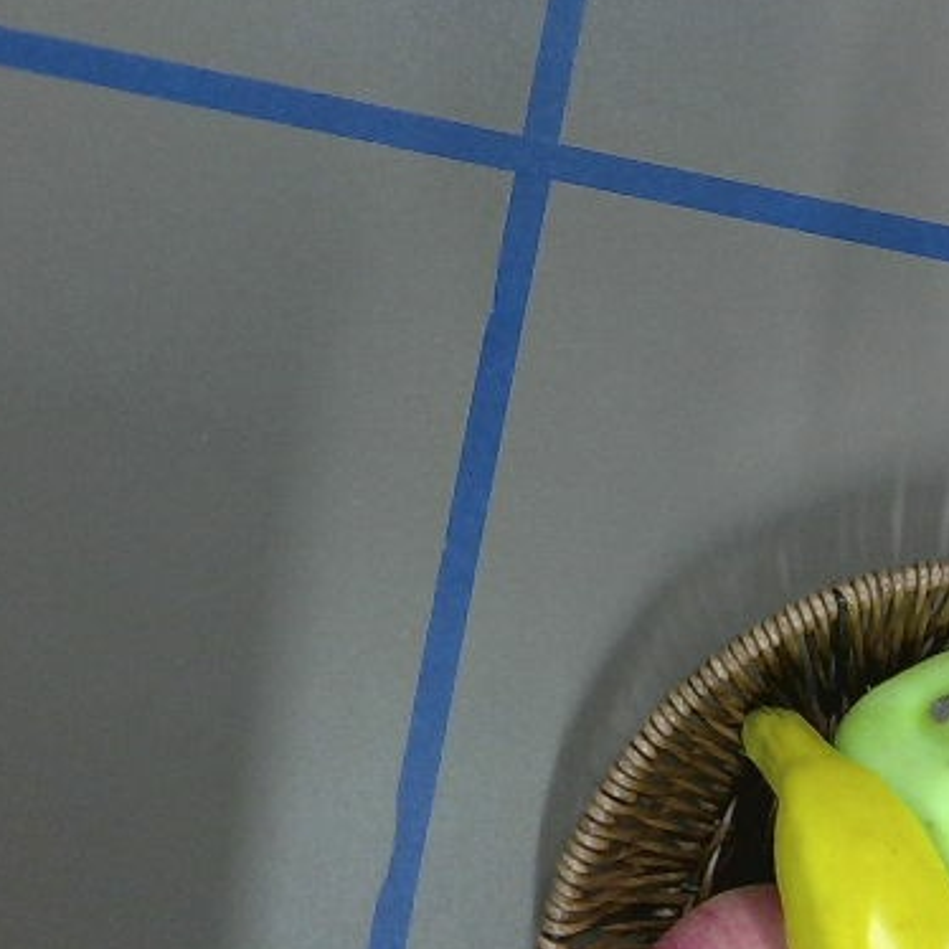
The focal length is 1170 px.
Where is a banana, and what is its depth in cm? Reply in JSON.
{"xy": [881, 937], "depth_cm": 23.3}
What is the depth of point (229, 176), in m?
0.315
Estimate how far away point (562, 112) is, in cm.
32.4
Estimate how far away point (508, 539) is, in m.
0.326
